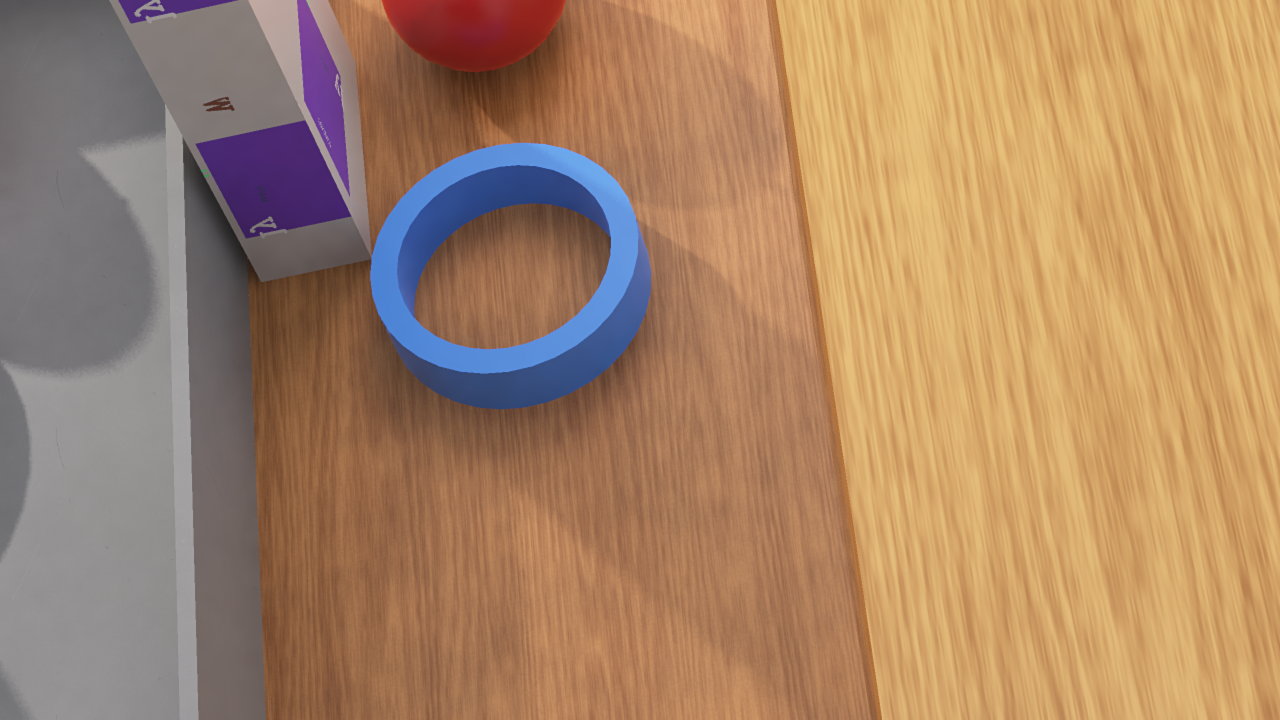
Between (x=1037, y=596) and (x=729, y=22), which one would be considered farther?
(x=1037, y=596)

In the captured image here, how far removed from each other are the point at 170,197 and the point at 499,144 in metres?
0.136

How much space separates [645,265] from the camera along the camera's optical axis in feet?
3.497

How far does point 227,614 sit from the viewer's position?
0.989 m

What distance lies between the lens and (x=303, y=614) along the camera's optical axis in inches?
40.59

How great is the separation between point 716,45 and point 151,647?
0.984ft

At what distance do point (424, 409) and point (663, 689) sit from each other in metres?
0.142

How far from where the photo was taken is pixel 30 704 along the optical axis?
40.53 inches

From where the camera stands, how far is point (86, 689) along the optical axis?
1.028 metres

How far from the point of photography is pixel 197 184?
41.72 inches

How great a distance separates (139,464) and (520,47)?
202mm

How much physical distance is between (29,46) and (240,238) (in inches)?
6.24

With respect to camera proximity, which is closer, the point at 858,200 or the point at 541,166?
the point at 541,166

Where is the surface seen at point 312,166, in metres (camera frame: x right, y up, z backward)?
(-0.112, 0.066, -1.052)

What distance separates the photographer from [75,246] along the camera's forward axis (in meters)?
1.127

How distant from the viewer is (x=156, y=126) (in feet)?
3.773

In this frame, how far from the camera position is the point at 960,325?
1789 mm

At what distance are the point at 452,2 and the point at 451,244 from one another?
3.39 inches

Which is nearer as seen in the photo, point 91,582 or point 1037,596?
point 91,582

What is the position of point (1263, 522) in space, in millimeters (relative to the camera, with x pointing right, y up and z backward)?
(342, -89, -1686)

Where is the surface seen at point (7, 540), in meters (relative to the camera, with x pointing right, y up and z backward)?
(-0.219, -0.063, -1.066)

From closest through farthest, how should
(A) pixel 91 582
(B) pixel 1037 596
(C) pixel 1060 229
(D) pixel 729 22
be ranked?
(A) pixel 91 582
(D) pixel 729 22
(B) pixel 1037 596
(C) pixel 1060 229

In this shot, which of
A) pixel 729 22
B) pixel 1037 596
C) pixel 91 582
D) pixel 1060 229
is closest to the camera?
pixel 91 582
